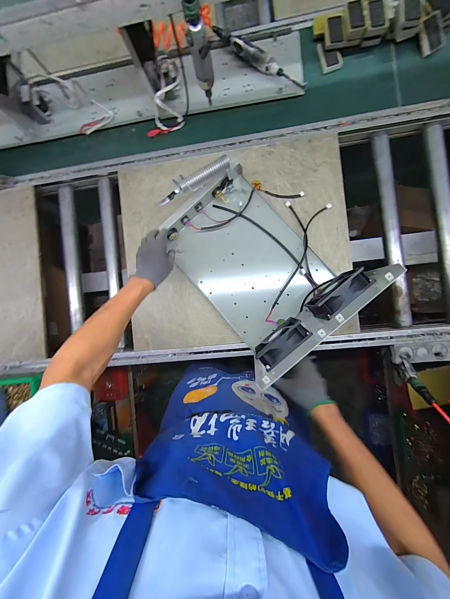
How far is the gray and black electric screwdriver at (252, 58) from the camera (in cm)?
70.2
